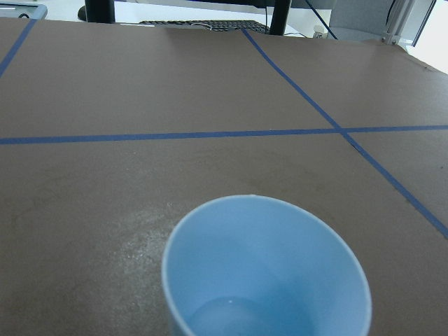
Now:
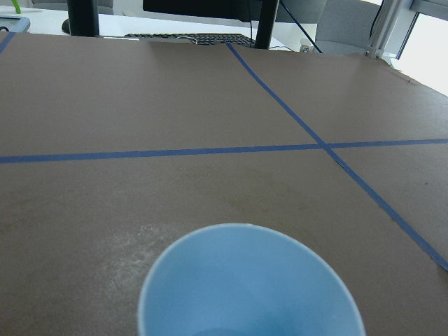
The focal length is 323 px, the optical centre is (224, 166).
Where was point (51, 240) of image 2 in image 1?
[85, 213]
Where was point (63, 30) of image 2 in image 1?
[79, 17]
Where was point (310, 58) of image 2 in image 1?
[326, 44]
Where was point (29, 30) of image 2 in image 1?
[46, 17]
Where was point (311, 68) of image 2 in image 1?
[326, 54]
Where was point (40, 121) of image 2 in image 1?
[66, 104]
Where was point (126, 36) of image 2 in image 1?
[141, 22]
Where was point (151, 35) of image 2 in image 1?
[165, 22]
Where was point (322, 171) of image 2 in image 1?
[338, 154]
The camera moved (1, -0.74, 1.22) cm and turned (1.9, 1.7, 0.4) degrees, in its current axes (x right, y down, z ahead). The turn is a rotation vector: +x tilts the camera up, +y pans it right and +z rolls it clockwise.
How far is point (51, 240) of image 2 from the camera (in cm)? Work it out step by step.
Match in image 1: (85, 213)
Lens distortion: small
With the camera's turn undone = (85, 213) rotated by (-1.9, -1.7, -0.4) degrees = (73, 226)
Parallax in x = 73 - 51 = 22 px
Pixels from centre = 73 - 224 = -151 px
Depth = (focal length × move right - pixels from centre × move ahead) / parallax = (323 × 1 - (-151) × 1.22) / 22 = (323 - (-184.22)) / 22 = 507.22 / 22 = 23.1 cm
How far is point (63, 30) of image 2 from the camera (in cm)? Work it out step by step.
Match in image 1: (79, 17)
Lens distortion: small
With the camera's turn undone = (79, 17) rotated by (-1.9, -1.7, -0.4) degrees = (69, 29)
Parallax in x = 69 - 63 = 6 px, too small to triangulate
Depth by eye ≈ 94.4 cm
